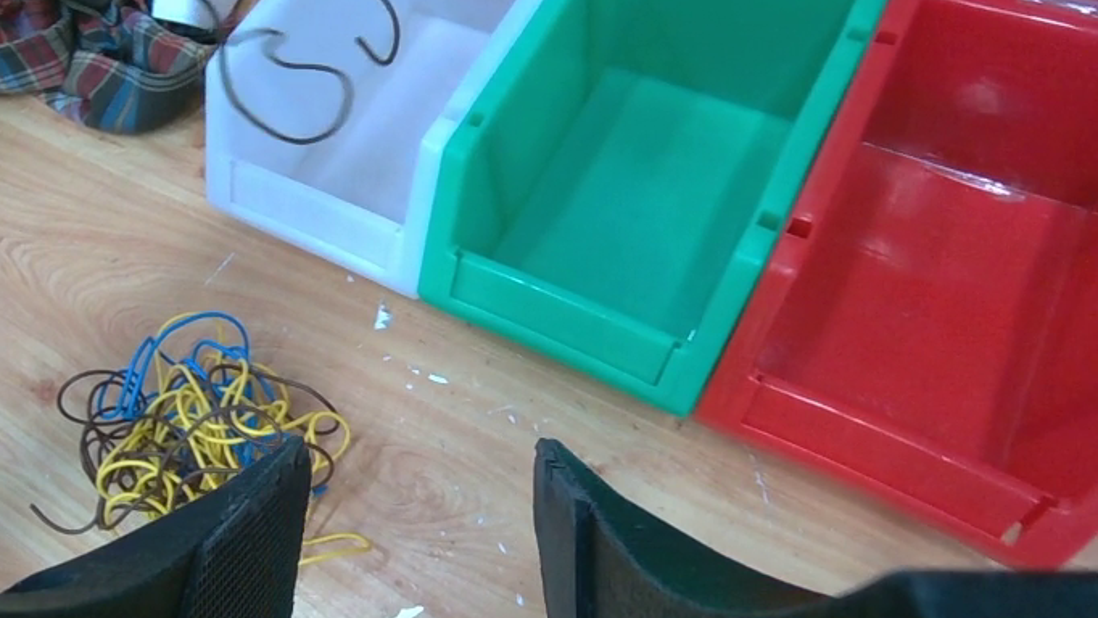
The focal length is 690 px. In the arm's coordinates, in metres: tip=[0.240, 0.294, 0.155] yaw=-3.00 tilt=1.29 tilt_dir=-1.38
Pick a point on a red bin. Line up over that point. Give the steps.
Red bin: at (928, 367)
Spot straight below the gripper: (493, 561)
Gap right in the image ≈ 0.179 m
Gap up in the image ≈ 0.071 m
Image right, in the arm's axes = (cos(yaw), sin(yaw)) = (cos(-3.00), sin(-3.00)) = (-0.990, -0.141)
Image up, in the arm's axes = (-sin(yaw), cos(yaw)) = (0.141, -0.990)
Move = gap right · image right + gap up · image up = 0.179 · (-0.990, -0.141) + 0.071 · (0.141, -0.990) = (-0.167, -0.096) m
Goal = tip + move = (0.240, 0.294) + (-0.167, -0.096) = (0.073, 0.198) m
Length of the move = √((-0.167)² + (-0.096)²) = 0.193 m
Already lined up (within 0.02 m)? 0.193 ≥ 0.02, so no
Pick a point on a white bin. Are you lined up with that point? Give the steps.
White bin: at (345, 219)
Spot straight below the gripper: (493, 561)
Gap right in the image ≈ -0.056 m
Gap up in the image ≈ 0.138 m
Image right, in the arm's axes = (cos(yaw), sin(yaw)) = (cos(-3.00), sin(-3.00)) = (-0.990, -0.141)
Image up, in the arm's axes = (-sin(yaw), cos(yaw)) = (0.141, -0.990)
Move = gap right · image right + gap up · image up = -0.056 · (-0.990, -0.141) + 0.138 · (0.141, -0.990) = (0.075, -0.129) m
Goal = tip + move = (0.240, 0.294) + (0.075, -0.129) = (0.315, 0.165) m
Length of the move = √(0.075² + (-0.129)²) = 0.149 m
Lined up (within 0.02 m)? 0.149 ≥ 0.02, so no
